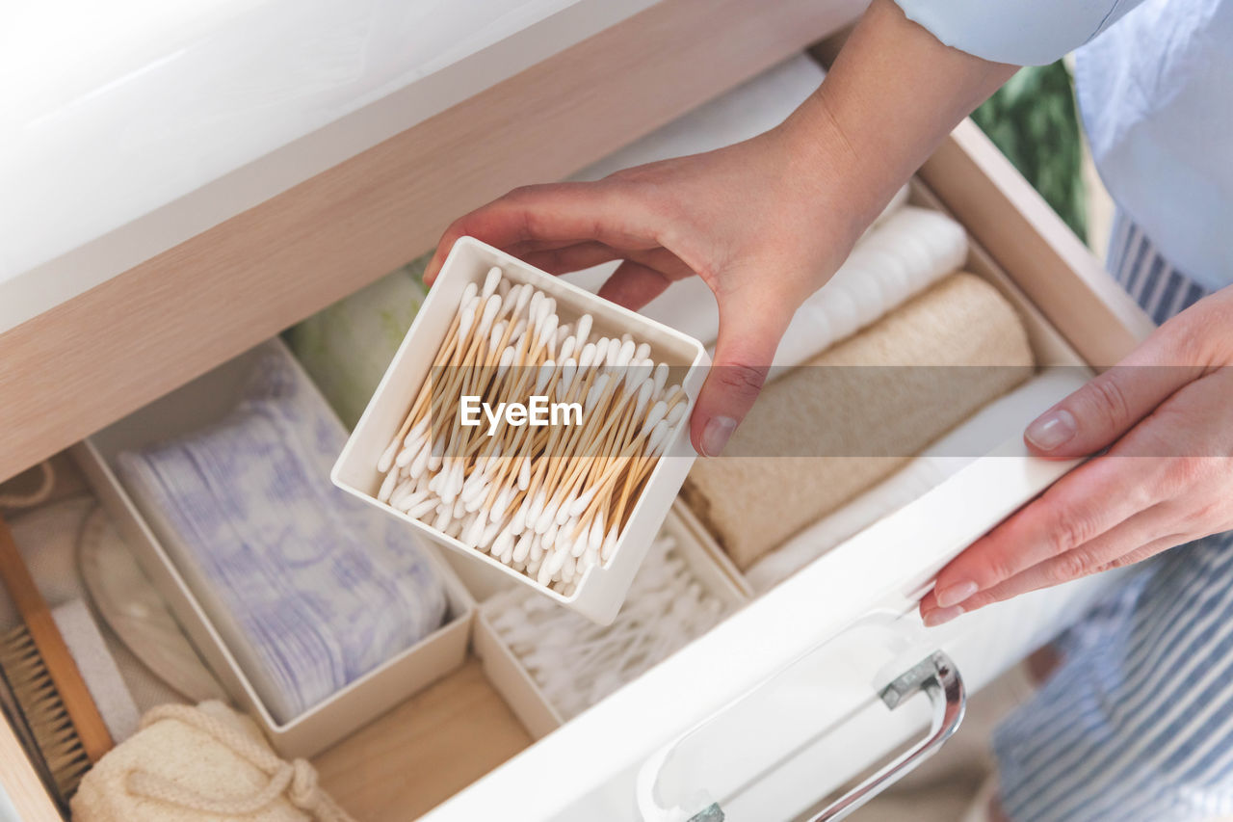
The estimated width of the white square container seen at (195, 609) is 5.0 inches.
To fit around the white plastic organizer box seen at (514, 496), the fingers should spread 4.5 inches.
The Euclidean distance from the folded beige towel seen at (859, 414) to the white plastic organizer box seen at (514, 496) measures 9.7 inches.
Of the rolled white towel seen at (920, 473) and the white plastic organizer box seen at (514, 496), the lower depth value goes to the white plastic organizer box.
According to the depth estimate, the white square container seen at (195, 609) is 25.1 inches from the camera.
